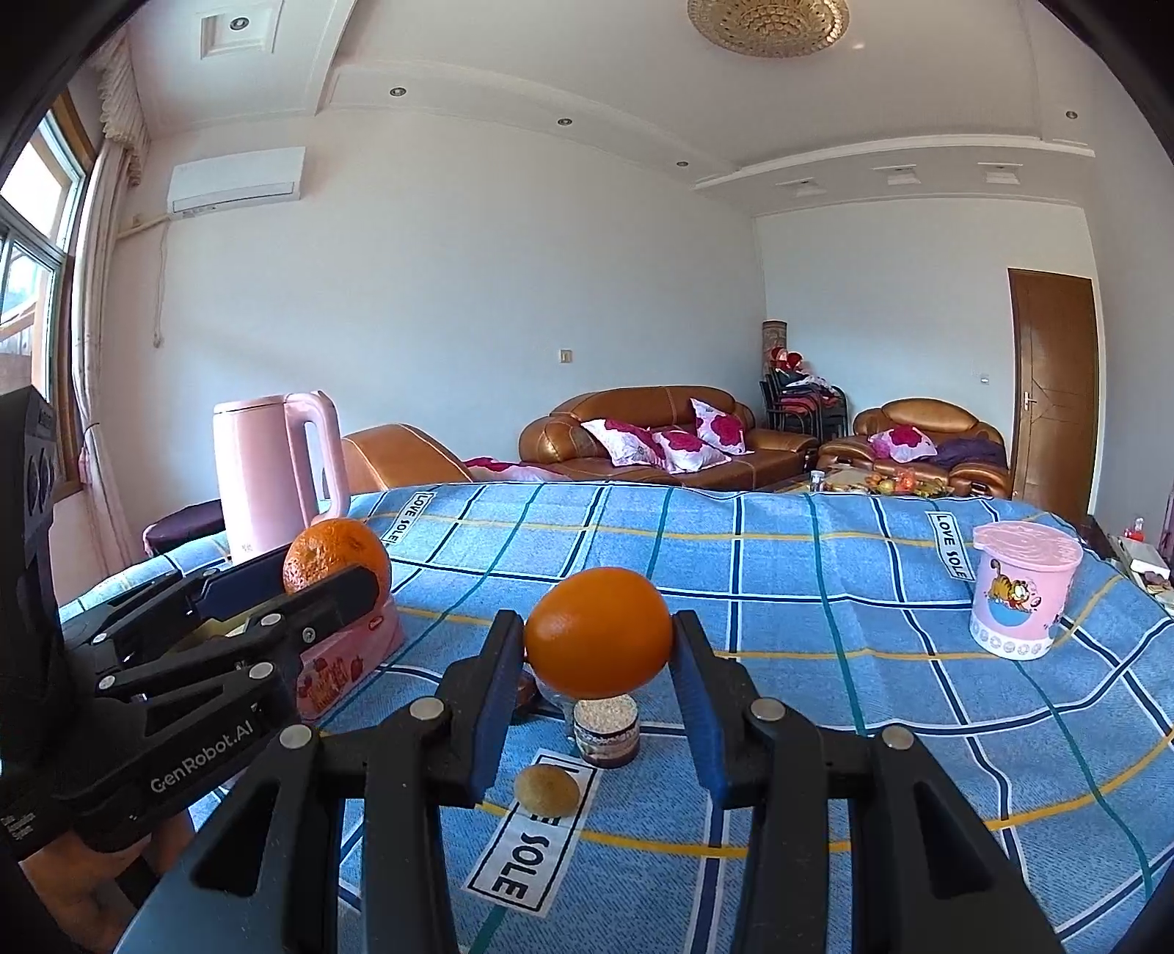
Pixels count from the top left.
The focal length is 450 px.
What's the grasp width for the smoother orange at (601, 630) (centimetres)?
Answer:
3.8 centimetres
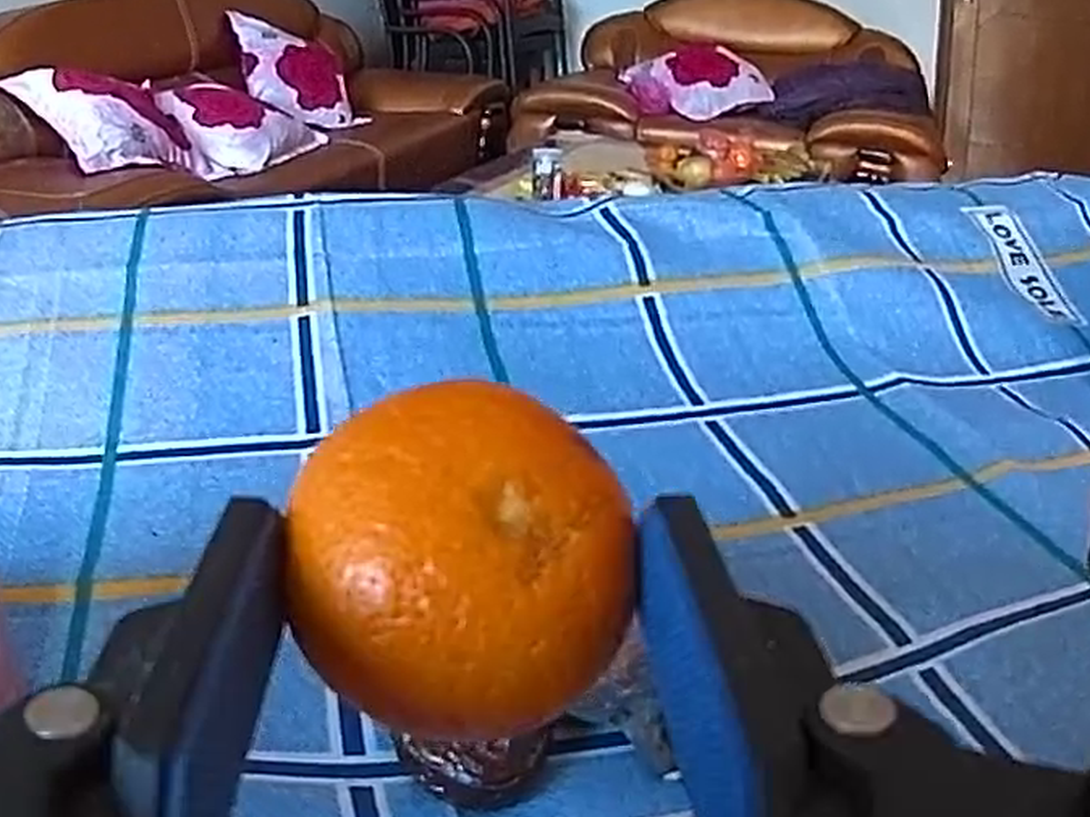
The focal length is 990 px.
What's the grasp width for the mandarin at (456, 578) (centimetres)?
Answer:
4.0 centimetres
